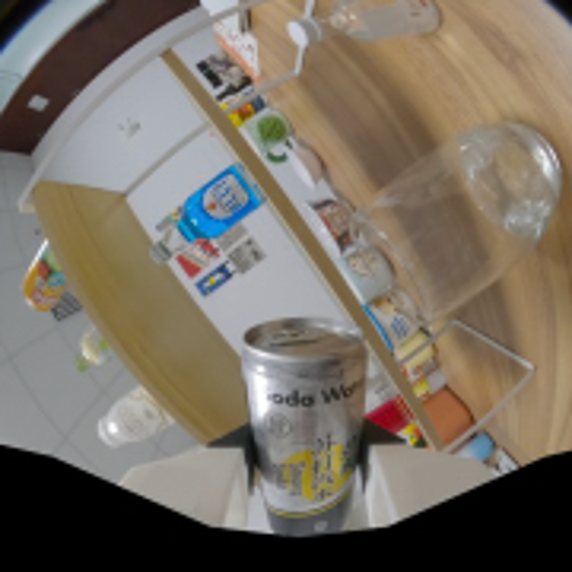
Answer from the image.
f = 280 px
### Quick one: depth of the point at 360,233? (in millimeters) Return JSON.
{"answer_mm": 133}

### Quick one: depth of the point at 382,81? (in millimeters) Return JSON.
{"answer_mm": 195}

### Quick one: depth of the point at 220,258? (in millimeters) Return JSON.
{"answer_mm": 2013}

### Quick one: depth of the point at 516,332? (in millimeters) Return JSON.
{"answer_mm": 235}

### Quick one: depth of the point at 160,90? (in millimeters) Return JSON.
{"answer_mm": 1700}

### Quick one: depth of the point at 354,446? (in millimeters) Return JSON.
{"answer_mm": 98}

